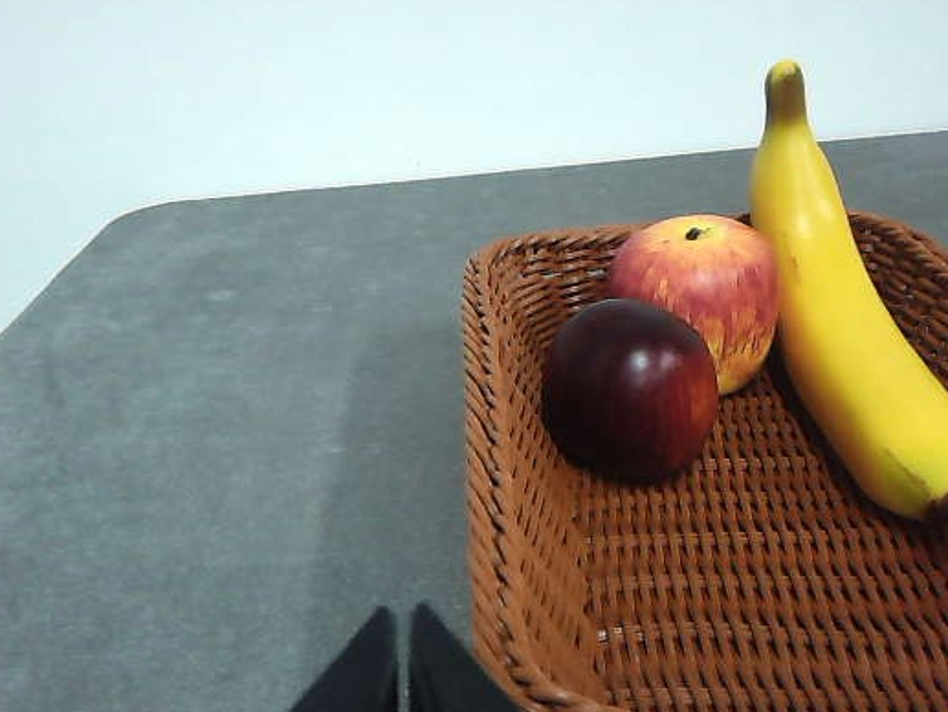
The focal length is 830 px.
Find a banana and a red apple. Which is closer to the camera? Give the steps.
Banana: at (901, 437), depth: about 27.0 cm
Red apple: at (706, 268), depth: about 32.2 cm
Comparison: 27.0 < 32.2
Answer: banana
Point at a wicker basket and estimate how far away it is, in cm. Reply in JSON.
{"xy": [743, 641], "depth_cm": 24.8}
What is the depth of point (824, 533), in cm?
28.3
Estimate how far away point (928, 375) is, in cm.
29.1
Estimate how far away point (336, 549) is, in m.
0.317
